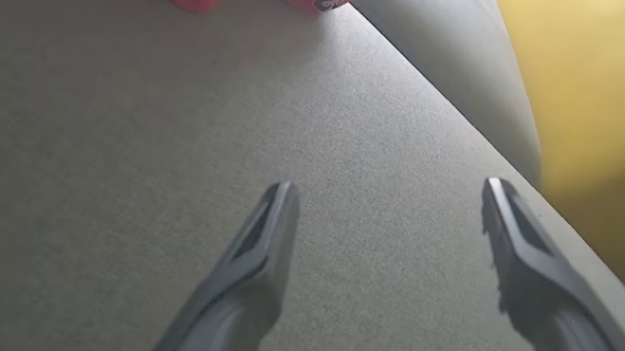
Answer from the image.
measured distance the surface at [456, 2] to the surface at [118, 46]:
73 centimeters.
the surface at [456, 2] observed depth:
81 centimeters.
distance between the surface at [450, 334] and the surface at [362, 205]:
9 centimeters.
spatial distance the surface at [196, 42] to the surface at [290, 76]:
6 centimeters.
closer to camera (the surface at [118, 46] vs the surface at [290, 76]):
The surface at [118, 46].
the surface at [196, 42] z-depth:
26 centimeters.
the surface at [362, 205] distance from viewpoint:
29 centimeters.
range to the surface at [239, 130]:
25 centimeters.
